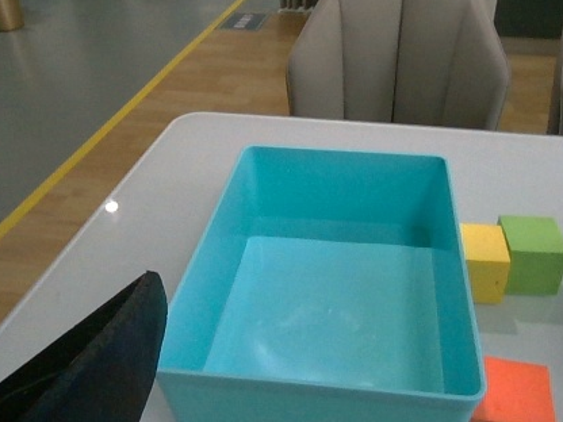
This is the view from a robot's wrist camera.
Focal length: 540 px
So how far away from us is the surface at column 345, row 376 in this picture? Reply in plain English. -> It's about 497 mm away.
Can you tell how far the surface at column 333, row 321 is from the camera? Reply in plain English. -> Around 553 mm.
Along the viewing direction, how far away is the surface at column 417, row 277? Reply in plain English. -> Roughly 593 mm from the viewpoint.
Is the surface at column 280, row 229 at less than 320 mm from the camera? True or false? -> False
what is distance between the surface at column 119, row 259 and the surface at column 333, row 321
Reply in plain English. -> It's about 269 mm.
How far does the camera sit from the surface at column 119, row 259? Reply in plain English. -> 655 mm, roughly.
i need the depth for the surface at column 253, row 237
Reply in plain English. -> I'd say 669 mm.
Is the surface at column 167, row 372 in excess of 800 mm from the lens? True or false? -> False
